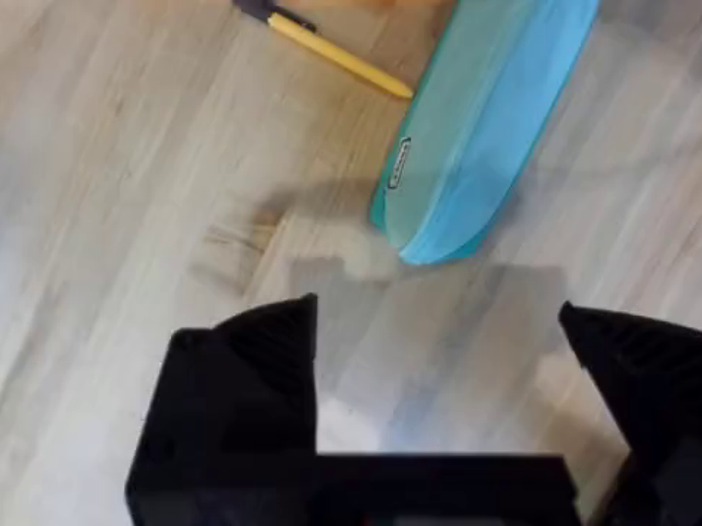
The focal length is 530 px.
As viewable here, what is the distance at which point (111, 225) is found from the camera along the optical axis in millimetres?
391

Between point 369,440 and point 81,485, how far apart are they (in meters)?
0.236

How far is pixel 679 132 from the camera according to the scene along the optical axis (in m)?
0.358

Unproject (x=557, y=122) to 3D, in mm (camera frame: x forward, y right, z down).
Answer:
(362, 136, -93)

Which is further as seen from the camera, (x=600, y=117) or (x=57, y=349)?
(x=57, y=349)

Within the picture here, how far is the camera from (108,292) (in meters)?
0.397

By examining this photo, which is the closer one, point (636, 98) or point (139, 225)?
point (636, 98)

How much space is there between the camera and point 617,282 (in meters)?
0.370

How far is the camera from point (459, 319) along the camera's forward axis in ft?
1.248

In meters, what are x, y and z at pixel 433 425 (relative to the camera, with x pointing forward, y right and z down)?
(0.390, 0.060, 0.118)

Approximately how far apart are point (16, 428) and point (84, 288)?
133 millimetres

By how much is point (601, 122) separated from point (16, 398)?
480 mm

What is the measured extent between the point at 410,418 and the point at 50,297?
0.290 metres

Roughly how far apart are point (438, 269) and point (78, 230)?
270 millimetres

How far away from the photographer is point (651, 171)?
1.187 feet

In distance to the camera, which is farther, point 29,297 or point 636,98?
point 29,297

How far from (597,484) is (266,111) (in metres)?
0.351

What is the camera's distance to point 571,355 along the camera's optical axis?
0.378 metres

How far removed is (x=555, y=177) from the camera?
1.201 feet

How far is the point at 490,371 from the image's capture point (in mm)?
383

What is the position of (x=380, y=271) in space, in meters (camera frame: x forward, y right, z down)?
(0.380, 0.021, 0.006)
